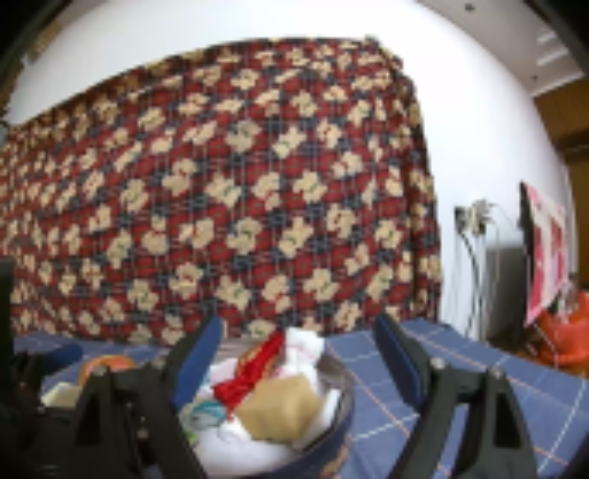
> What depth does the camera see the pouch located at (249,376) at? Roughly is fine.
About 23 centimeters.
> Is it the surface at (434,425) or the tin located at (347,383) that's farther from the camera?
The tin located at (347,383).
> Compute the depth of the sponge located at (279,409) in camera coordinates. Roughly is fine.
About 16 centimeters.
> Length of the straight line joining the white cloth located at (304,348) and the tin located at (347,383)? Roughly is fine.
About 8 centimeters.
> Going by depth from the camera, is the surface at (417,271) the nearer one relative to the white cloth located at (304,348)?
Nope.
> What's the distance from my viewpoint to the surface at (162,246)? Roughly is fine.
About 40 centimeters.
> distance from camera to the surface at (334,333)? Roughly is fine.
About 49 centimeters.
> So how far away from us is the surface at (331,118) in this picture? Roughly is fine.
About 48 centimeters.
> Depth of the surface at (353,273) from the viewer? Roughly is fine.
About 49 centimeters.
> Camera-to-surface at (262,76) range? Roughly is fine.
About 45 centimeters.
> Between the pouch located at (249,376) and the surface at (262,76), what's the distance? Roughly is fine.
About 64 centimeters.
